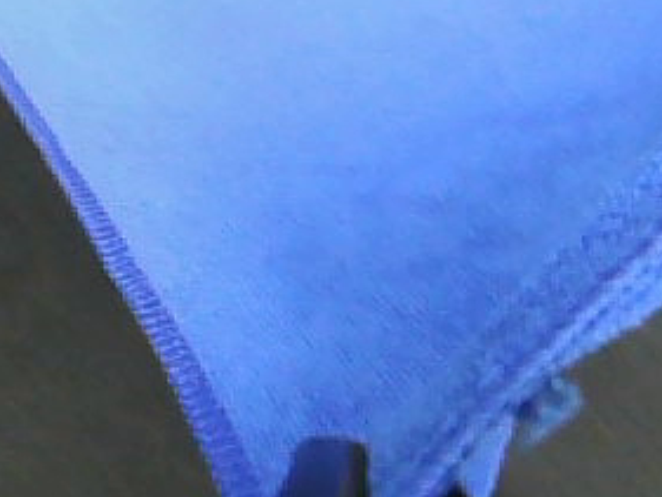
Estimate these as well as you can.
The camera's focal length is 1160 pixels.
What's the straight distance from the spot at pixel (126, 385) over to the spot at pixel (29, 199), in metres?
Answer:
Looks like 0.081 metres.
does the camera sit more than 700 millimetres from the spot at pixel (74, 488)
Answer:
No
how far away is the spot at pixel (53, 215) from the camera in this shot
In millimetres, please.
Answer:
Maybe 448 millimetres.
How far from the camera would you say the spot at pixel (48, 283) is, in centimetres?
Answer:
The spot at pixel (48, 283) sits about 44.5 centimetres away.
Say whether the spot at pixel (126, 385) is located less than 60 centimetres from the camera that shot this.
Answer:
Yes
